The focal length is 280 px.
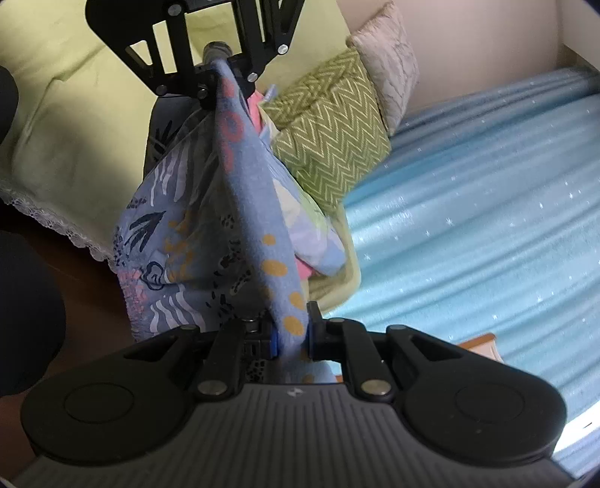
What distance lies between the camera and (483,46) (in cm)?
88.1

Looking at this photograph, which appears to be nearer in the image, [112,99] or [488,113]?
[112,99]

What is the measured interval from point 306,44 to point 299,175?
0.396 metres

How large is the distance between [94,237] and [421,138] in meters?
1.242

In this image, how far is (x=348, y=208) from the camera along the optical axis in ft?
3.720

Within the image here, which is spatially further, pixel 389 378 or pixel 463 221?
pixel 463 221

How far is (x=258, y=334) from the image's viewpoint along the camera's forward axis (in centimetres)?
9.4

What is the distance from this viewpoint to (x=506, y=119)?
3.170ft

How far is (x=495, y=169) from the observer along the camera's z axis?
930 millimetres

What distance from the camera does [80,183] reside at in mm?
313

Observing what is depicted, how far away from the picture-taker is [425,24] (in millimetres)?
823

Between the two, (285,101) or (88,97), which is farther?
(285,101)

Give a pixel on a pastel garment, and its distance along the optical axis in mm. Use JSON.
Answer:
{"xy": [315, 240], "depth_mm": 737}

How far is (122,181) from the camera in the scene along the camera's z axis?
0.345 m

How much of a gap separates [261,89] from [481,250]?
89.8 cm

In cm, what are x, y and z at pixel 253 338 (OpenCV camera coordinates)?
(-1.6, 3.0, 9.1)

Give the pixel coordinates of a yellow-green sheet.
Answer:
(68, 124)

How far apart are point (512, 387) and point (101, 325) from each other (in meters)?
0.850

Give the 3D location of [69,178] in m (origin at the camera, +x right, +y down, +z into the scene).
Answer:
(-0.336, -0.101, 0.294)
